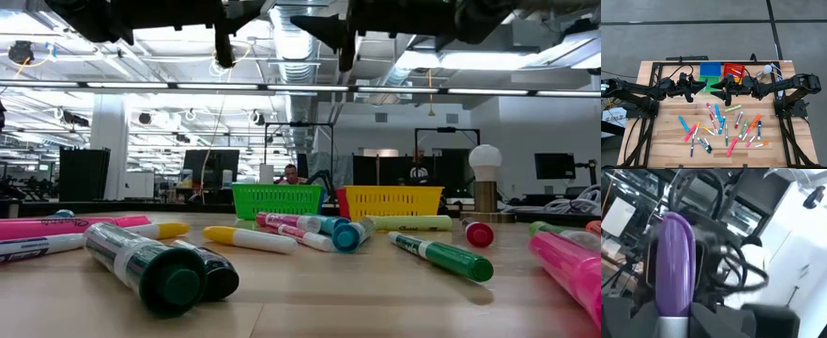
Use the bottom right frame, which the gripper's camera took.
[request] From the camera, how far is point x=811, y=329? Answer in a sentence.
[reply] The camera's distance to point x=811, y=329 comes out to 12.4ft.
[request] How much is the distance from the purple cap at x=673, y=264 to point x=617, y=232? Answer in a sentence.
[reply] The distance of the purple cap at x=673, y=264 from point x=617, y=232 is about 6.8ft.
[request] Depth of the purple cap at x=673, y=264 from the viewer? Answer in a sentence.
[reply] The purple cap at x=673, y=264 lies at roughly 0.3ft from the camera.
[request] Guess how far point x=691, y=248 is from the lens. Answer in a sentence.
[reply] In camera coordinates, point x=691, y=248 has a depth of 0.3ft.
[request] How much distance separates the camera from point x=630, y=208? Answer in a sentence.
[reply] The estimated depth of point x=630, y=208 from the camera is 6.7ft.
[request] depth from camera for point x=617, y=232
Answer in a sentence.
[reply] Relative to the camera, point x=617, y=232 sits at a depth of 6.7ft.
[request] Less than 30ft from the camera: is that where point x=819, y=174 is?
[reply] yes
